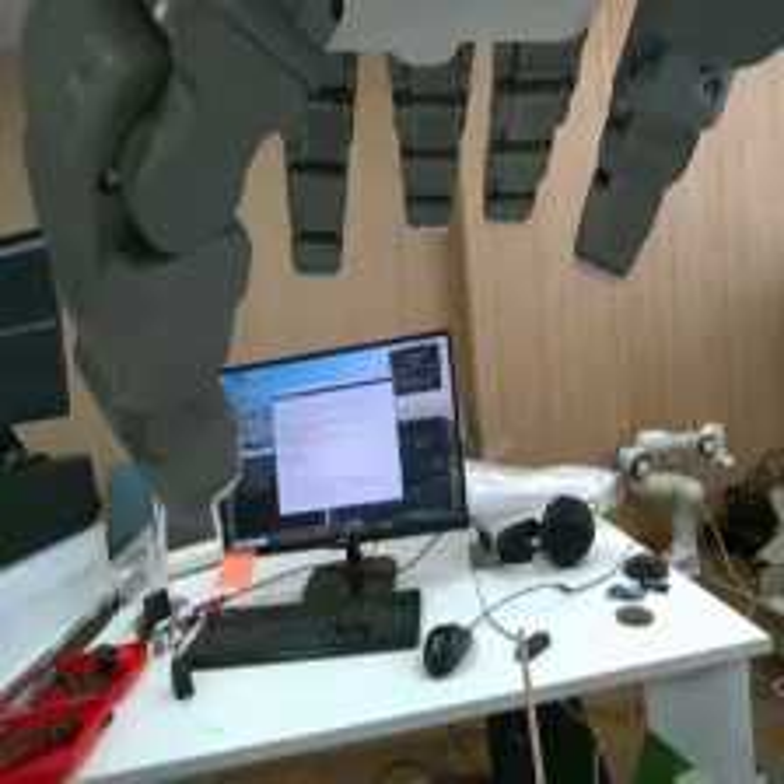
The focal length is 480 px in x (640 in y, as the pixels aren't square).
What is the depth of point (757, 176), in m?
2.694
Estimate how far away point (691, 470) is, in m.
2.740
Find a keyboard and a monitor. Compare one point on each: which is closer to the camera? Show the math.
Keyboard: at (390, 621), depth ≈ 85.4 cm
Monitor: at (348, 446), depth ≈ 102.7 cm
Depths: 85.4 < 102.7
Closer: keyboard
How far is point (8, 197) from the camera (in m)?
2.498
